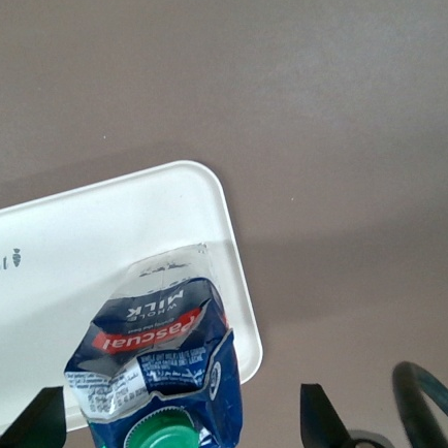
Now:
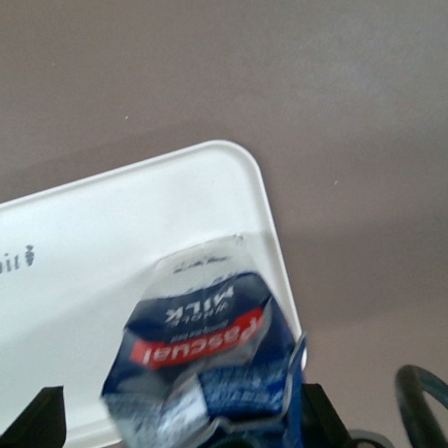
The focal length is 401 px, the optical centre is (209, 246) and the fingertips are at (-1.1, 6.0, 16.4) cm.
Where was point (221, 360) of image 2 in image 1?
[161, 347]
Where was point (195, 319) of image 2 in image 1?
[150, 315]
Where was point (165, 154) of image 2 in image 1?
[139, 171]
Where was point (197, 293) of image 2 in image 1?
[156, 294]
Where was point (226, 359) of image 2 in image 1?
[164, 346]
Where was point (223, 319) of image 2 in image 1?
[171, 316]
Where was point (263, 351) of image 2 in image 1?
[191, 339]
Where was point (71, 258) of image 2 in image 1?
[54, 261]
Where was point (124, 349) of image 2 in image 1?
[87, 338]
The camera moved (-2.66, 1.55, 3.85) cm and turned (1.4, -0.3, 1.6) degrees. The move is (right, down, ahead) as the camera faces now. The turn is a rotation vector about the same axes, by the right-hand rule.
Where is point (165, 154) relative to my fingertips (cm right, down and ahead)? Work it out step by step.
Same point in image 1: (139, 171)
Lens distortion: small
With the camera's turn undone = (139, 171) rotated by (-1.4, 0.3, -1.6) degrees = (140, 183)
Shift in y = 183 - 154 = 29 px
Pixels from centre = 183 - 246 = -63 px
Depth = (focal length * move down - pixels from centre * move ahead) / shift = (401 * 1.55 - (-63) * 3.85) / 29 = (621.55 - (-242.55)) / 29 = 864.1 / 29 = 29.8 cm
Right of the camera = (x - centre x) * depth / focal length = (165 - 209) * 29.8 / 401 = -3.3 cm
Down from the camera = (y - centre y) * depth / focal length = (154 - 246) * 29.8 / 401 = -6.8 cm
Offset = (right, down, depth) - fingertips = (-3.3, -6.8, 29.8) - (-1.1, 6.0, 16.4) = (-2.2, -12.8, 13.4) cm
Would closing now pinch that exact spot? no
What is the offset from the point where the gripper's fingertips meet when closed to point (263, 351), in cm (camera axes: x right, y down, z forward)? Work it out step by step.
Same point in image 1: (191, 339)
Lens distortion: small
With the camera's turn undone = (191, 339) rotated by (-1.4, 0.3, -1.6) degrees = (196, 350)
Shift in x = 196 - 263 = -67 px
Pixels from centre = 196 - 209 = -13 px
Depth = (focal length * move right - pixels from centre * move ahead) / shift = (401 * (-2.66) - (-13) * 3.85) / (-67) = (-1066.66 - (-50.05)) / (-67) = -1016.61 / (-67) = 15.2 cm
Right of the camera = (x - centre x) * depth / focal length = (263 - 209) * 15.2 / 401 = 2.0 cm
Down from the camera = (y - centre y) * depth / focal length = (351 - 246) * 15.2 / 401 = 4.0 cm
Offset = (right, down, depth) - fingertips = (2.0, 4.0, 15.2) - (-1.1, 6.0, 16.4) = (3.1, -2.0, -1.2) cm
Would closing now pinch that exact spot? no
